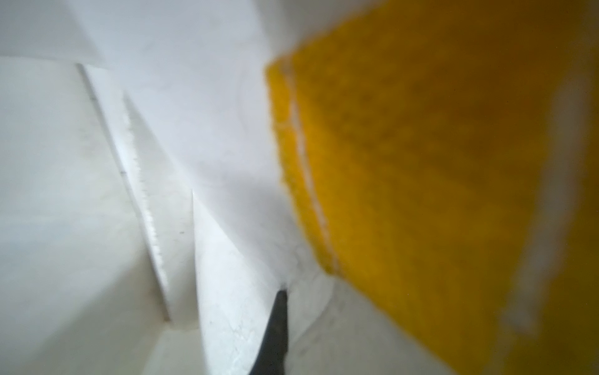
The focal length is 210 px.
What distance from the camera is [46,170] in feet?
0.554

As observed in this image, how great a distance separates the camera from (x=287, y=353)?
0.209ft
